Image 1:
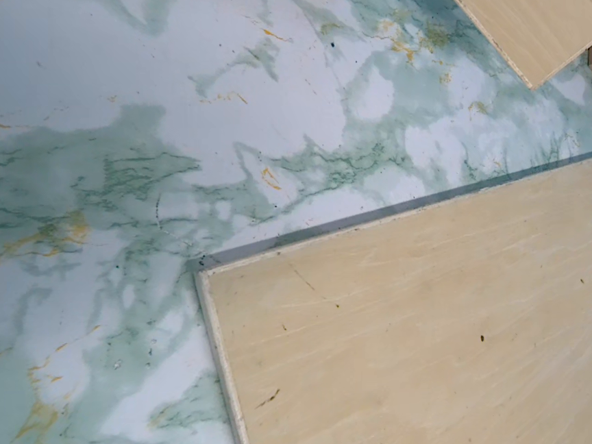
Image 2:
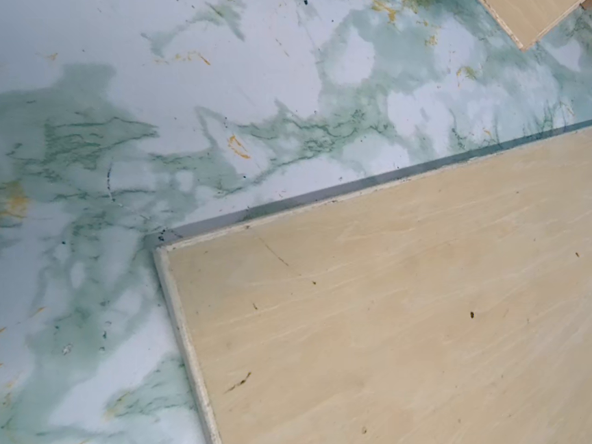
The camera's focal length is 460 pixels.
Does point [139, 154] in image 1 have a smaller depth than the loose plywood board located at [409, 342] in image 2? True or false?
True
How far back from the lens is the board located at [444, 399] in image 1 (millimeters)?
Around 264 mm
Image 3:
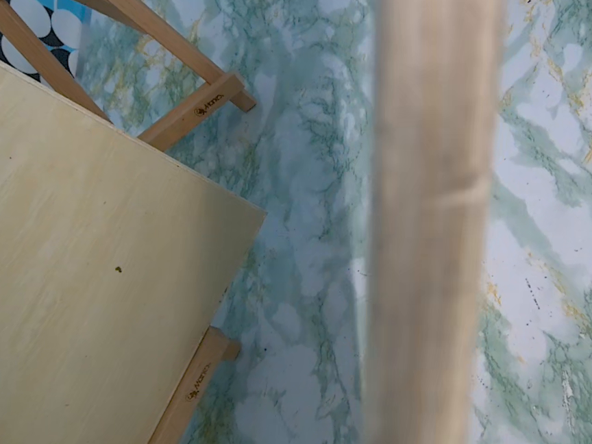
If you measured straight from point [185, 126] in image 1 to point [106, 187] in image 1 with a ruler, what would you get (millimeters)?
Around 42 mm
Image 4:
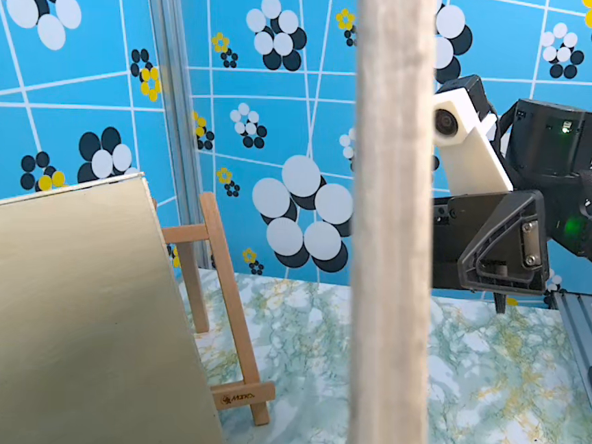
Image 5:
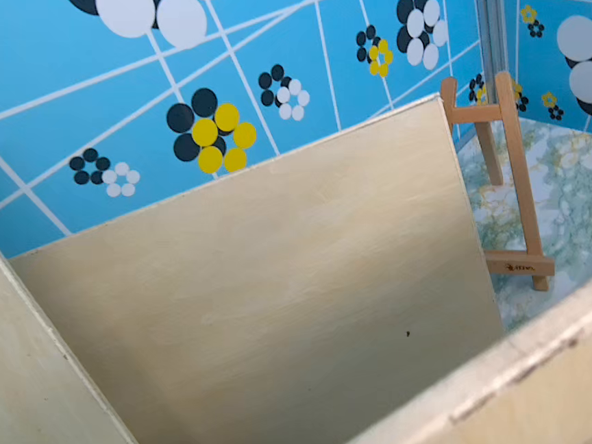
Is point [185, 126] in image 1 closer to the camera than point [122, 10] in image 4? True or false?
True
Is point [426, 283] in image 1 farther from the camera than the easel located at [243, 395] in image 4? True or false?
False
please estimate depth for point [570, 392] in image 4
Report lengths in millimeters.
Around 550 mm
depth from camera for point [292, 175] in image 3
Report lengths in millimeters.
Around 528 mm
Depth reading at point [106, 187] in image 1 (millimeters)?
Around 198 mm
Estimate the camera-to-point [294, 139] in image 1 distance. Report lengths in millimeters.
Around 246 mm
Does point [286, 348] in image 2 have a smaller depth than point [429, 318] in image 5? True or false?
True
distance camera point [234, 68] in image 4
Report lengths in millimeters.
Around 872 mm
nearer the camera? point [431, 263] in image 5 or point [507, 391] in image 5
Point [507, 391] in image 5
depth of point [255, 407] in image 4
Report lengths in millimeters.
Around 564 mm
